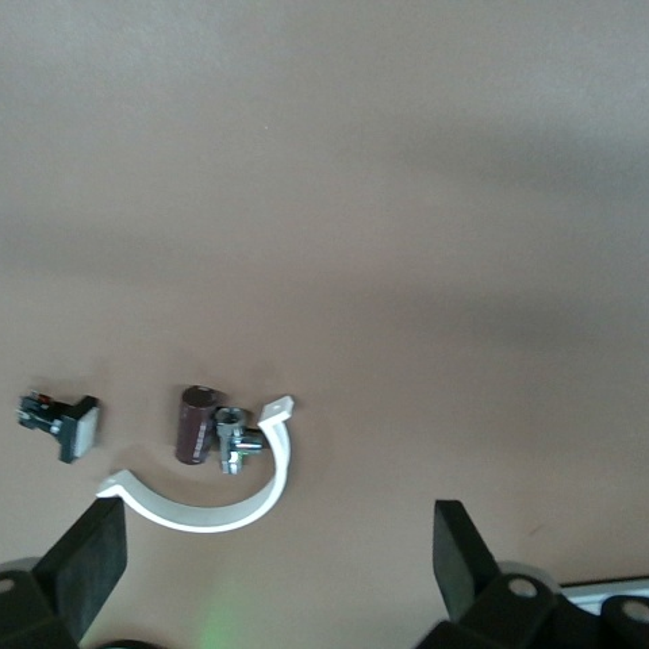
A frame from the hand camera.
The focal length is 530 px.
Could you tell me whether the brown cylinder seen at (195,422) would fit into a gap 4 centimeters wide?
Yes
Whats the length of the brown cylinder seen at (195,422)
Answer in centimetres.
6.7 centimeters
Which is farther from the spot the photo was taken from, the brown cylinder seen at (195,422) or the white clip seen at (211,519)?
The white clip
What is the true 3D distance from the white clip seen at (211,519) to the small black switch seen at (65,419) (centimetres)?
16.0 centimeters
